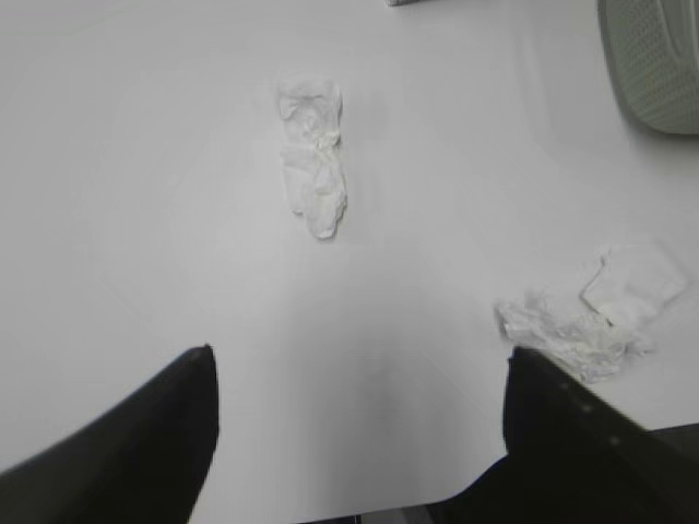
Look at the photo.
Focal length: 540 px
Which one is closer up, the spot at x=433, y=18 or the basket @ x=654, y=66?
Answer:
the basket @ x=654, y=66
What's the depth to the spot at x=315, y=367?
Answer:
~34.3 cm
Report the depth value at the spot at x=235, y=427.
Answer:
~33.6 cm
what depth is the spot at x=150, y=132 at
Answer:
~35.0 cm
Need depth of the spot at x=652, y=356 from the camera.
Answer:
~35.7 cm
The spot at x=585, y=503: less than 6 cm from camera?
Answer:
no
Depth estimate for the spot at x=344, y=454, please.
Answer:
~33.9 cm
